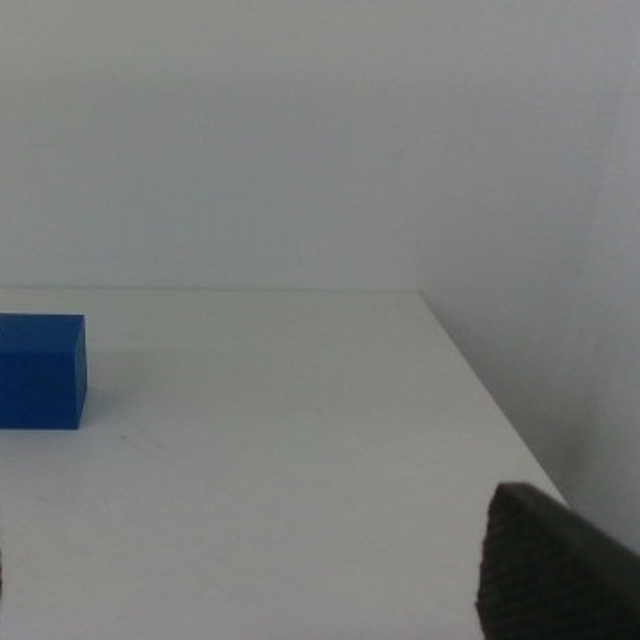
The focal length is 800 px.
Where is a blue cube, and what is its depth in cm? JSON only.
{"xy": [32, 370], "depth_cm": 44.6}
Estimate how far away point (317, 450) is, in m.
0.455
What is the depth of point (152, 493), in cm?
41.5
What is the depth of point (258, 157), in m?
0.628
